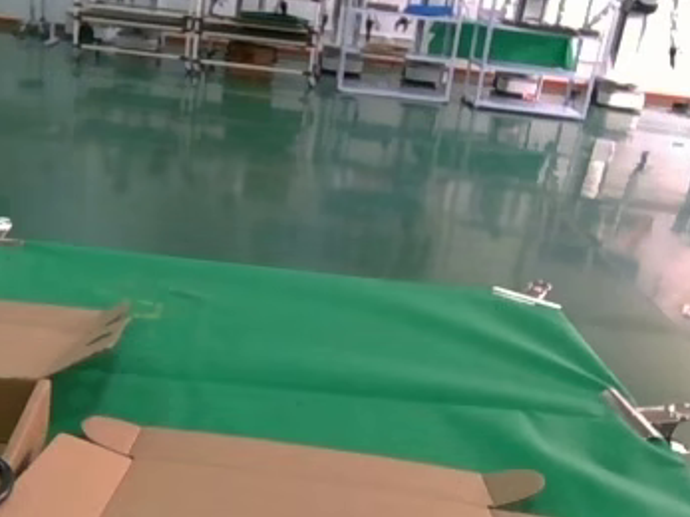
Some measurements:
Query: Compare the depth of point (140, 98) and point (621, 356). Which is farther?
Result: Point (140, 98) is more distant.
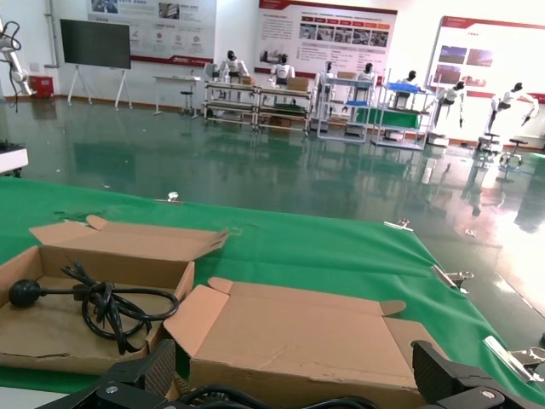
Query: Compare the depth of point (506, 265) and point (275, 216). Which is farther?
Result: Point (506, 265) is more distant.
